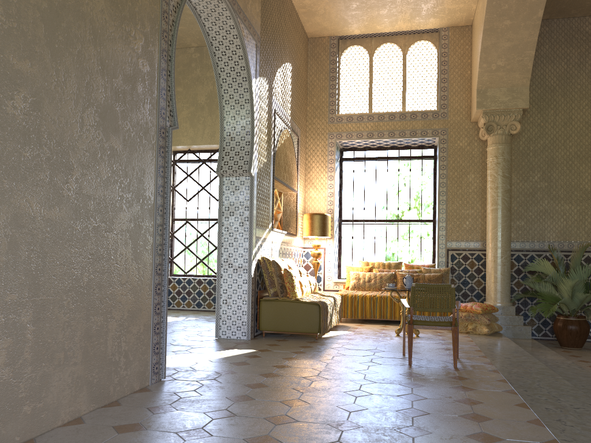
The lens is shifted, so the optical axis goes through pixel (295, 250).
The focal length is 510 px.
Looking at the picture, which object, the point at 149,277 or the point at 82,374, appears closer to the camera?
the point at 82,374

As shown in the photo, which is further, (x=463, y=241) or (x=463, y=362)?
(x=463, y=241)

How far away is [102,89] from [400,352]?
20.0ft

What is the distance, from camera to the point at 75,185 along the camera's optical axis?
15.1ft

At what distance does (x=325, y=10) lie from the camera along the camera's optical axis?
515 inches

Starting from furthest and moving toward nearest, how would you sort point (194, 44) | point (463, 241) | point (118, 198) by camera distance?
1. point (194, 44)
2. point (463, 241)
3. point (118, 198)

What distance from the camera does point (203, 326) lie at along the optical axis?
11624 mm

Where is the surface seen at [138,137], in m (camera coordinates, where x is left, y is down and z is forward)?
(1.73, -1.24, 5.65)

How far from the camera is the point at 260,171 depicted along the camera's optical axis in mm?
10252

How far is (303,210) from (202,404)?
9.70 meters

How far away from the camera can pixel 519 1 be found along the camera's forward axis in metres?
11.0

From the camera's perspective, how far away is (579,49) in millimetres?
13151

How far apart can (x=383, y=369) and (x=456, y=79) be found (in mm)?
9641

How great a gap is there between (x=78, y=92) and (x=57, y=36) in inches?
19.0

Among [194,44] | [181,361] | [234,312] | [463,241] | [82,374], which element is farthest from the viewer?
[194,44]

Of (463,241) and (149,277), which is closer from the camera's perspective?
(149,277)

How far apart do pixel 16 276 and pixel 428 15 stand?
1257 centimetres

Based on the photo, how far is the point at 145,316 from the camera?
19.2 ft

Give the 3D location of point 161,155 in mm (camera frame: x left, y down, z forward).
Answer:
(1617, -1141, 6159)

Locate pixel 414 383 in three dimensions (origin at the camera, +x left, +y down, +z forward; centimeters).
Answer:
(-147, 166, 633)

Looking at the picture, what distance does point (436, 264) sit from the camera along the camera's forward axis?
14039 millimetres

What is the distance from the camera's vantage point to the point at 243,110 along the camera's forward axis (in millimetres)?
9720

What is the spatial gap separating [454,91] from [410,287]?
6215mm
